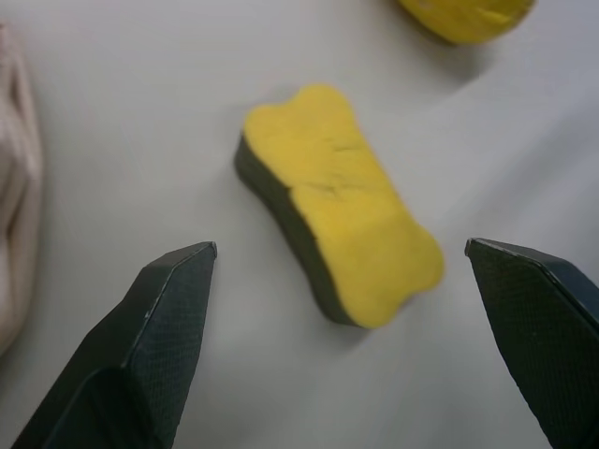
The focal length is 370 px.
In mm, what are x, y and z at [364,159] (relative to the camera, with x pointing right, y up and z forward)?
(21, 21, 119)

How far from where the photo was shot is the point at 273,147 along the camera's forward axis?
11.2 cm

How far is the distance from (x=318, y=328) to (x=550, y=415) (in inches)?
2.60

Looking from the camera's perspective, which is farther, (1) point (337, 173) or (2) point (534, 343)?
(1) point (337, 173)

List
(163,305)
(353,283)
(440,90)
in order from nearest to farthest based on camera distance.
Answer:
(163,305), (353,283), (440,90)

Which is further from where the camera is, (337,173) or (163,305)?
(337,173)

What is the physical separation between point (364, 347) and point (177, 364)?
6.8cm

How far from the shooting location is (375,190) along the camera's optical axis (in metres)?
0.116

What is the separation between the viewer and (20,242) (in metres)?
0.085

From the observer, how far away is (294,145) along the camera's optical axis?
11.4 cm

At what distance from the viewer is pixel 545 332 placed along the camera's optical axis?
2.72 inches

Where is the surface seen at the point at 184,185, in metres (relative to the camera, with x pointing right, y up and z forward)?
(-0.037, 0.013, 0.121)

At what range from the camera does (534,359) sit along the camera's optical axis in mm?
72

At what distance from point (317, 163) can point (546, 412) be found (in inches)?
3.22

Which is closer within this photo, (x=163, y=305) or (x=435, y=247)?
(x=163, y=305)

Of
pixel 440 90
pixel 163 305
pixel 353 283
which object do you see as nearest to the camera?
pixel 163 305

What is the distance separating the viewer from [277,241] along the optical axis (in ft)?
0.413

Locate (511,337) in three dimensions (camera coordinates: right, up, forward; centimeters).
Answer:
(4.7, -2.5, 8.1)

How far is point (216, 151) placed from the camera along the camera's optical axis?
0.127m

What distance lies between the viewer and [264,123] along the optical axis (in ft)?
0.377

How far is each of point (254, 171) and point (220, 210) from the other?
0.017m

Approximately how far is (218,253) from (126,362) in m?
0.064

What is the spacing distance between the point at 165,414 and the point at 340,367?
0.065m
